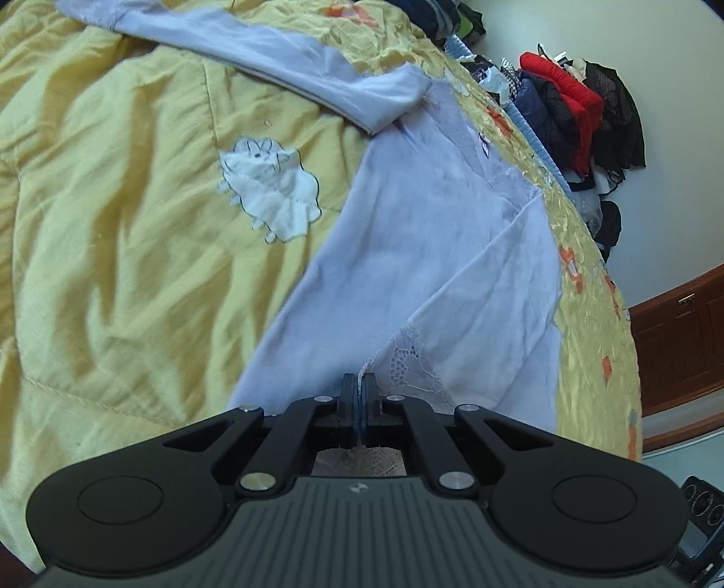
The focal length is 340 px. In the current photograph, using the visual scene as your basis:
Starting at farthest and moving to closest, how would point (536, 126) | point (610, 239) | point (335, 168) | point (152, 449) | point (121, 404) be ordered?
point (610, 239) > point (536, 126) > point (335, 168) > point (121, 404) > point (152, 449)

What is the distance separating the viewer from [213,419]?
0.278ft

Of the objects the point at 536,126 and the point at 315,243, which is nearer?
the point at 315,243

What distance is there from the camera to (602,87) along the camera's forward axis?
1.129 meters

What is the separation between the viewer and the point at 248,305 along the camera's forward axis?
0.142 meters

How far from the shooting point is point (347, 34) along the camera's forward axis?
0.990 feet

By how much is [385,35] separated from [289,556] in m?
0.538

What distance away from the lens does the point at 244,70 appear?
185 mm

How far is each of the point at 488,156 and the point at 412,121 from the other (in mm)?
153

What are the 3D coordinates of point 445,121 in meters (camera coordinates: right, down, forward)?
(0.106, -0.216, 0.360)

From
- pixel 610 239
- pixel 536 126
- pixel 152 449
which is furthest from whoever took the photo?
pixel 610 239

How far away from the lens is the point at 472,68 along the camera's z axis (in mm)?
689

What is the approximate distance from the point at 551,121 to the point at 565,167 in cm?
28.1

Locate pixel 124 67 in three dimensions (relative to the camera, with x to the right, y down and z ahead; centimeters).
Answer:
(-13.4, -13.5, 12.4)

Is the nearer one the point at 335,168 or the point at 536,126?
the point at 335,168

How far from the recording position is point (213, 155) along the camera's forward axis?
0.504 ft

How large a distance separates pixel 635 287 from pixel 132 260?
2.545 metres

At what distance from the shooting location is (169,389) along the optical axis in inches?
4.38

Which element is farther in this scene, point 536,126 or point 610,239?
point 610,239

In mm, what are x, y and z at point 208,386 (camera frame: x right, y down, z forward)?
(-59, 33, 122)

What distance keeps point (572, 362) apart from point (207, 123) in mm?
442

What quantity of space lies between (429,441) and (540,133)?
1.656 metres

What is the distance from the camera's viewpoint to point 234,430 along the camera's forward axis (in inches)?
3.10
